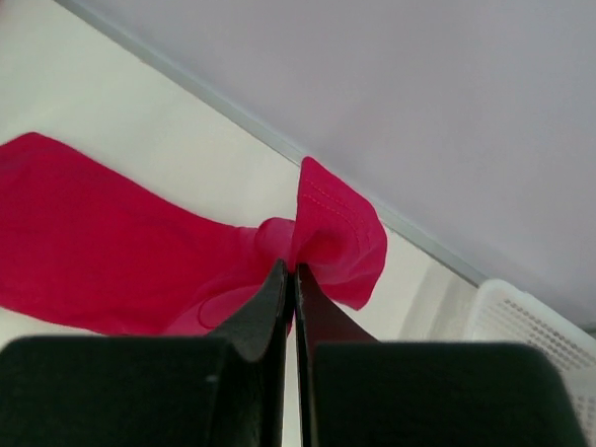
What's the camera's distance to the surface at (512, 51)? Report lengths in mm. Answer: 347
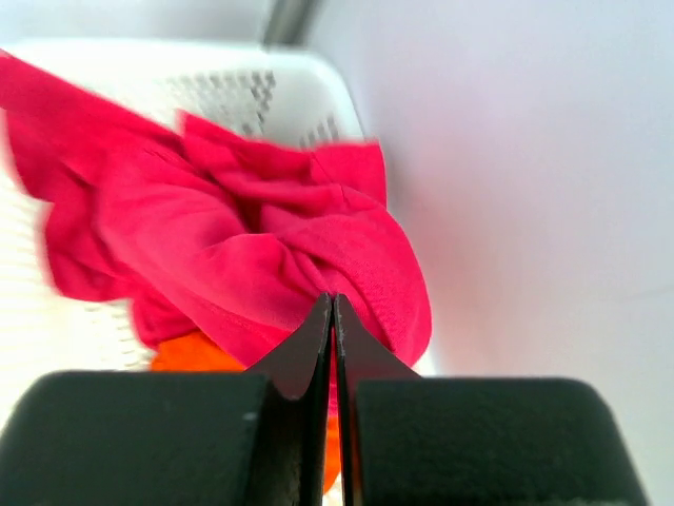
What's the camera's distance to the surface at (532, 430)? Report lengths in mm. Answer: 31
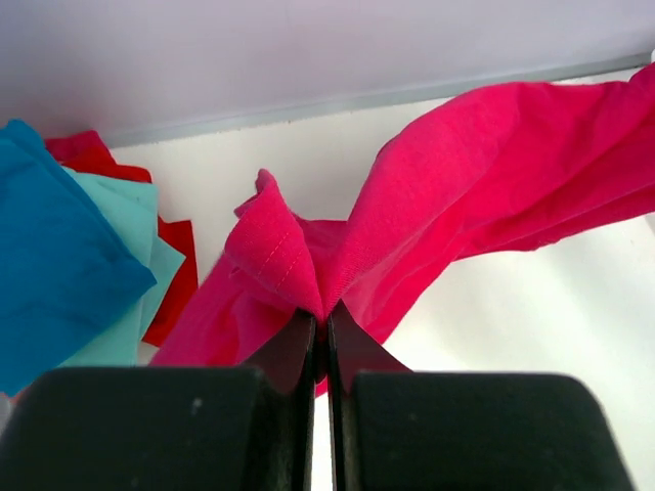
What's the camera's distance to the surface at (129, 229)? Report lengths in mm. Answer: 402
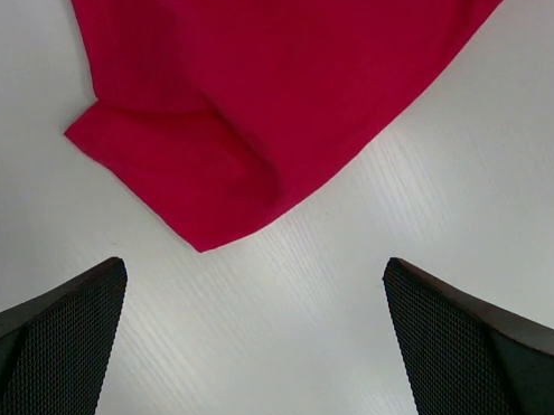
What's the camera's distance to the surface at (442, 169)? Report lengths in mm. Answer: 350
